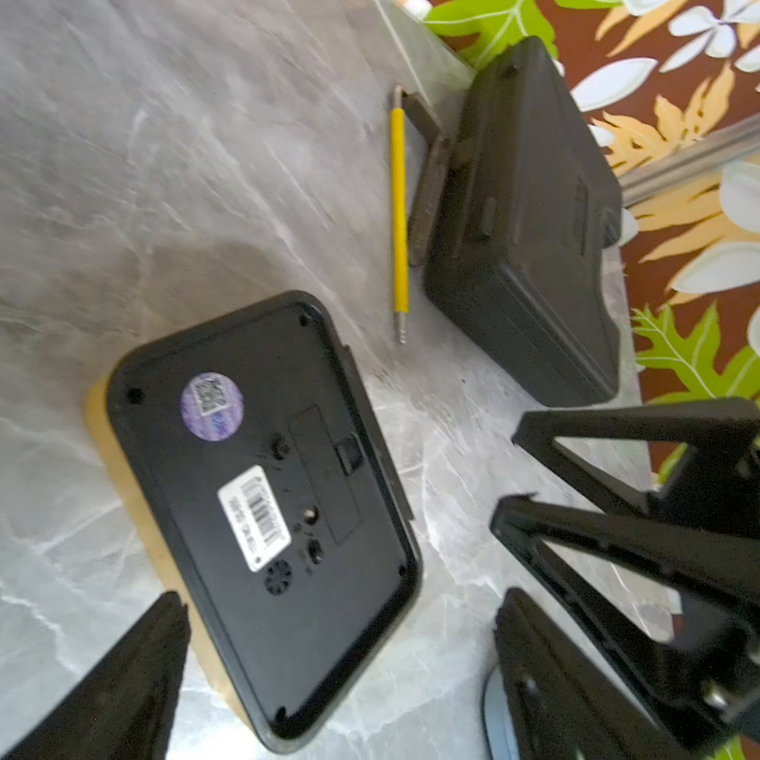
up/down move to align with the black case @ (531, 204) (tool frame)	0.055m up.
the paper barcode label @ (249, 502) distance from fingertips	0.073m.
sideways move to the black case @ (531, 204)	0.129m to the right.
viewer distance to the black case @ (531, 204)	0.289m.
